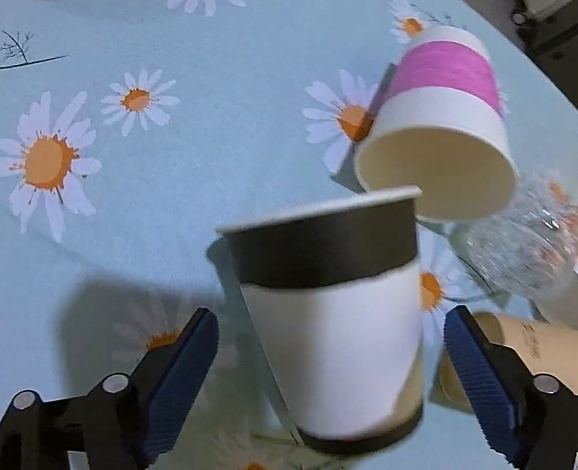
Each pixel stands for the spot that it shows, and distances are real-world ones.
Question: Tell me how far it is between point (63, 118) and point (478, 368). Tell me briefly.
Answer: As the crow flies, point (63, 118) to point (478, 368) is 19.6 centimetres.

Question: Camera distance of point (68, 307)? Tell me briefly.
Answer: The range from the camera to point (68, 307) is 13.3 centimetres.

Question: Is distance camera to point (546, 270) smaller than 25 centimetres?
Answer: Yes

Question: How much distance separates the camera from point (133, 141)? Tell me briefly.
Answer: From the lens, point (133, 141) is about 15.1 centimetres away.

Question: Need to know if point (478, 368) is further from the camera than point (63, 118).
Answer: No

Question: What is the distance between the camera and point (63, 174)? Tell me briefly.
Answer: Point (63, 174) appears at a camera distance of 13.9 centimetres.

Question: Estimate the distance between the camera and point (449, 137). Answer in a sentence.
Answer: The distance between the camera and point (449, 137) comes out to 12.2 centimetres.

